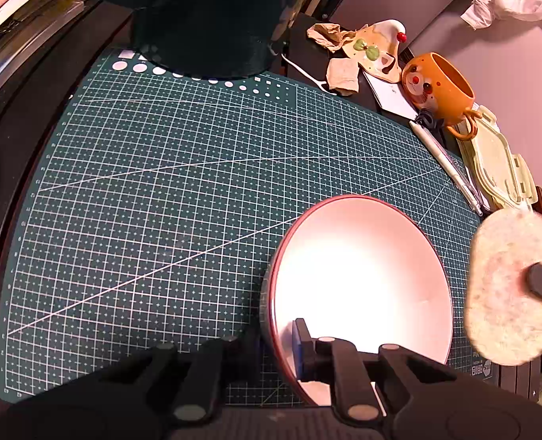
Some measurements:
Query: Range to the point at 408,164?
Result: 286 millimetres
Query: What depth would a depth sensor at the camera report for the point at 218,155?
Result: 206 millimetres
Query: Tell me the distance between the camera and the point at 361,10.
Result: 1252 millimetres
Query: For the log: distance between the point at 341,46 and the point at 218,155?
Result: 255 millimetres
